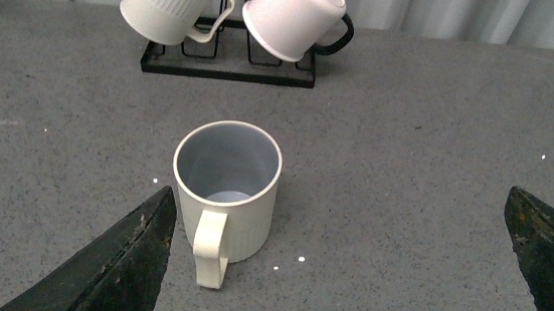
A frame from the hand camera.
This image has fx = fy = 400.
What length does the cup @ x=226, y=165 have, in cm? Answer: The longest side of the cup @ x=226, y=165 is approximately 11.7 centimeters.
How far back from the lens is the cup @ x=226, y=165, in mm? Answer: The cup @ x=226, y=165 lies at roughly 365 millimeters from the camera.
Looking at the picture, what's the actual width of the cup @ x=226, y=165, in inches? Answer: The breadth of the cup @ x=226, y=165 is about 2.7 inches.
